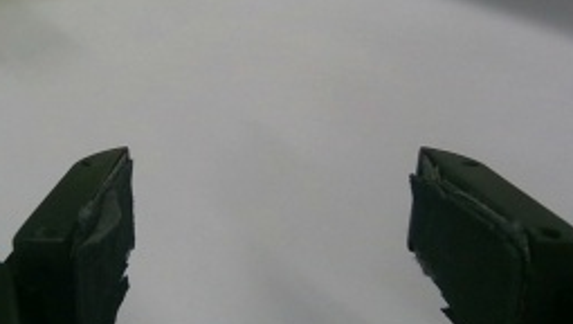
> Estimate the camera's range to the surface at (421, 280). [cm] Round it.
about 18 cm
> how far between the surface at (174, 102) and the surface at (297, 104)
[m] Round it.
about 0.06 m
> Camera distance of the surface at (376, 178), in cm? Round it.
about 20 cm
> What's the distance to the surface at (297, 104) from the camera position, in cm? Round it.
about 22 cm
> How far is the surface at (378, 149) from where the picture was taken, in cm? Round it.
about 20 cm
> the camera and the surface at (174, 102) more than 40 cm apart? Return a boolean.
false
